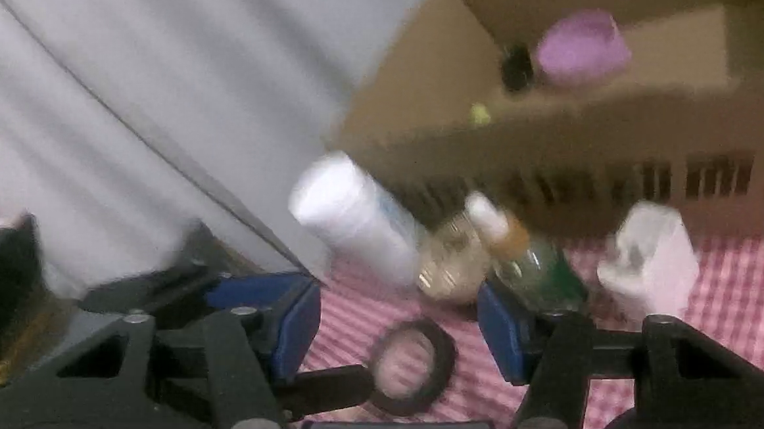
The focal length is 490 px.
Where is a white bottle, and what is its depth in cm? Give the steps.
Position in the image: (336, 200)
Edges: (339, 251), (388, 193)
Size in the image = √((388 − 339)² + (251 − 193)²) = 76 px
Actual size ≈ 4.4 cm
Depth = focal length × actual size ÷ size in the image = 490 × 4.4 ÷ 76 = 28.4 cm
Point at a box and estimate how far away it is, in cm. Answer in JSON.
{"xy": [734, 117], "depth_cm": 14.4}
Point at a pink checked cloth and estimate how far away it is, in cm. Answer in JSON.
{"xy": [752, 300], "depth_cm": 17.3}
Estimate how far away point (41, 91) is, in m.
0.843
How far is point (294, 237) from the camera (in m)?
1.234
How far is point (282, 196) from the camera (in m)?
1.236
